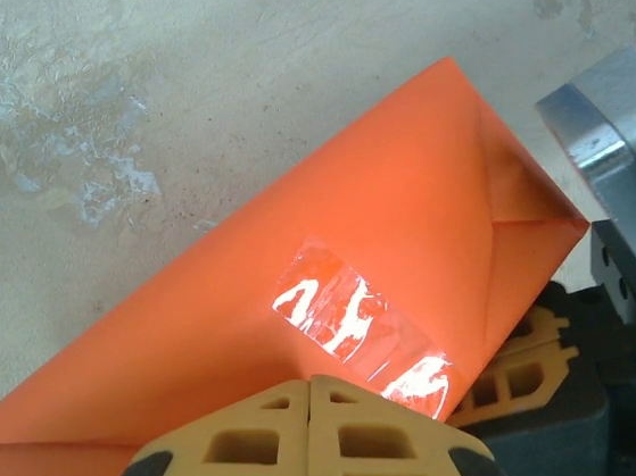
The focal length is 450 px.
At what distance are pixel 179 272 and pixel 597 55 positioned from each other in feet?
1.471

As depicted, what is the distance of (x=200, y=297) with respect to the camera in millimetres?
89

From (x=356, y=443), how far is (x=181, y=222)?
18.9 centimetres

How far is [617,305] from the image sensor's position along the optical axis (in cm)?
13.2

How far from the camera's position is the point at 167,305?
89 mm

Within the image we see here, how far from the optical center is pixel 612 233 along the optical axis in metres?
0.147

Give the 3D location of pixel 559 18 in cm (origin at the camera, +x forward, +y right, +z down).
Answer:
(38.8, 21.0, -19.1)

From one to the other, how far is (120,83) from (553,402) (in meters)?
0.245

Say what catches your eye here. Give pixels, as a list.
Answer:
- clear tape strip [356, 323]

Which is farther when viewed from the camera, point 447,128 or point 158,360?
point 447,128

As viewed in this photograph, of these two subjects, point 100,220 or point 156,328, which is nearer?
point 156,328

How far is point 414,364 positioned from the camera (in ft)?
0.334

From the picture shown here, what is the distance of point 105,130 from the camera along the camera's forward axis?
23.1 cm

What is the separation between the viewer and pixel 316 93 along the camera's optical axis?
284mm

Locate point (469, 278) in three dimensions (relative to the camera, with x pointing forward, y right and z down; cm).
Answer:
(10.6, 3.6, 1.0)

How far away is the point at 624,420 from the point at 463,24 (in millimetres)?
317

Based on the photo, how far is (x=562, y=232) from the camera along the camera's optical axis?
118mm

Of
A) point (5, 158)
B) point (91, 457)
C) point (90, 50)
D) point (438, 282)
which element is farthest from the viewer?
point (90, 50)
